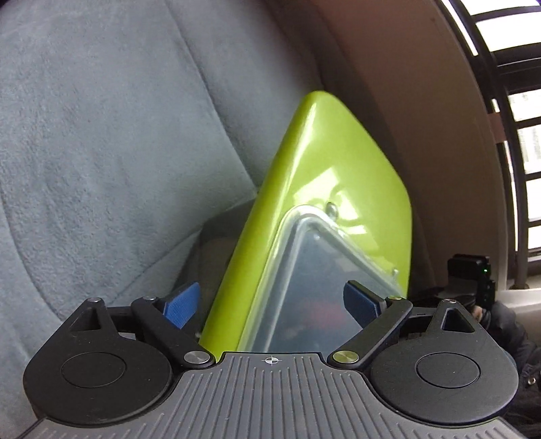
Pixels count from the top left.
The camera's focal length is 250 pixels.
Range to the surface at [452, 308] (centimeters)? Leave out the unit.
7.5

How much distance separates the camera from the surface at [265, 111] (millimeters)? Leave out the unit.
362

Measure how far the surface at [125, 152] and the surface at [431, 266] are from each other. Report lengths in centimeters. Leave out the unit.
75.0

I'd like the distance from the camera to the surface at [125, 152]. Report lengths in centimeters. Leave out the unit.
22.2

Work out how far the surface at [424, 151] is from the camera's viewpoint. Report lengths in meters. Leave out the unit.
0.493

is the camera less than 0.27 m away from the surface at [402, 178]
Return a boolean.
False

